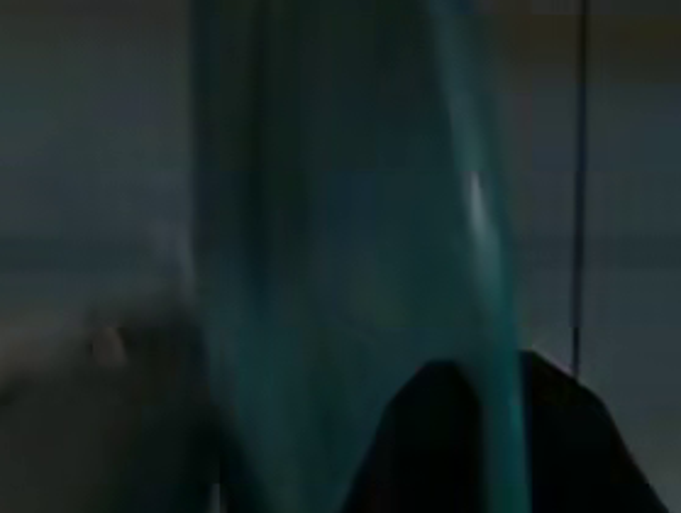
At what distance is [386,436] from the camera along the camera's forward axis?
80 millimetres

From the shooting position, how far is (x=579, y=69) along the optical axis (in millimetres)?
644

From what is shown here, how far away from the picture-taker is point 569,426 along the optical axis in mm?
80

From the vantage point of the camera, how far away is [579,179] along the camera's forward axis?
25.43 inches

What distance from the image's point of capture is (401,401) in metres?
0.09

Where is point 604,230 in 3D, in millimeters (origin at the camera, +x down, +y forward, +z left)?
(-18, 648, -176)

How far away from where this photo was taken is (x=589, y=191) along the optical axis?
0.65 metres

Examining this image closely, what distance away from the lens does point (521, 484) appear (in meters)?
0.07

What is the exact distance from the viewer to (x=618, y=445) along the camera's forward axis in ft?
0.26

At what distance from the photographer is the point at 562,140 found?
0.64 metres

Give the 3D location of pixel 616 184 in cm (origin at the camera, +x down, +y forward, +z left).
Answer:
(-4.9, 64.9, -18.5)
